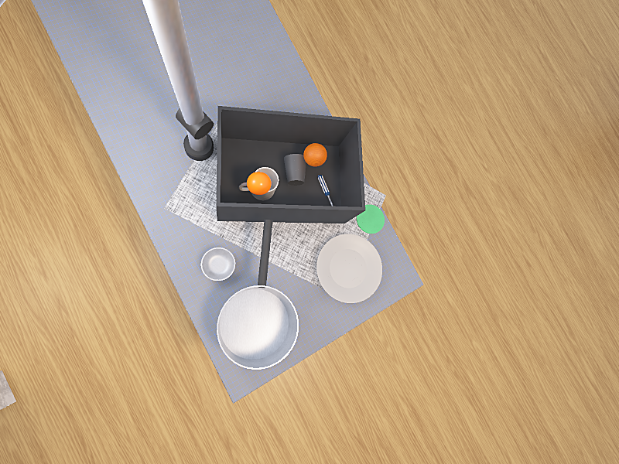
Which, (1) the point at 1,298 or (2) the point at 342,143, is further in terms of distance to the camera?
(1) the point at 1,298

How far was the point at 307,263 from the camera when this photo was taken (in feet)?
3.47

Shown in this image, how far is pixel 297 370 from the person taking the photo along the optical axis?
5.206 ft

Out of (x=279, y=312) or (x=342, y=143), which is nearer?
(x=279, y=312)

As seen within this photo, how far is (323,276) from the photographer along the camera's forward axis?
3.437ft

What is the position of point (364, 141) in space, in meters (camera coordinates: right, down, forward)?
(0.284, -0.469, 1.872)

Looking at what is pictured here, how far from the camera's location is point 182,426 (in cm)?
144.5

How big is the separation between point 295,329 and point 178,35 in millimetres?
686

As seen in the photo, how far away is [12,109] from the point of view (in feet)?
4.96

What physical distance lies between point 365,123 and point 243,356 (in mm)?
1381

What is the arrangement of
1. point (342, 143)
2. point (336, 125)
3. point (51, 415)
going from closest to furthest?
point (336, 125)
point (342, 143)
point (51, 415)

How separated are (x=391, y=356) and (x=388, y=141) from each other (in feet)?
3.57

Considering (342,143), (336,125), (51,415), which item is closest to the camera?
(336,125)

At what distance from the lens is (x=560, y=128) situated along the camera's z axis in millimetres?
2204

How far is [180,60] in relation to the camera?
0.61m

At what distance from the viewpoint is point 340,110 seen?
187.3 centimetres

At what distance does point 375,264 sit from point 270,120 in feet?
1.70

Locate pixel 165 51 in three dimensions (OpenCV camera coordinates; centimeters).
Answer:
(-23.3, -29.4, 58.5)

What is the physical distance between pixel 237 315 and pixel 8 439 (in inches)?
42.93

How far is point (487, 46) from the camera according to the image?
2.19 metres

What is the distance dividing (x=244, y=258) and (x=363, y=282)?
0.36 metres

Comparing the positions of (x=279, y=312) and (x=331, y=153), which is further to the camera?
(x=331, y=153)

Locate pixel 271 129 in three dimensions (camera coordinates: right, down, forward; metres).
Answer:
(-0.108, -0.290, 1.020)
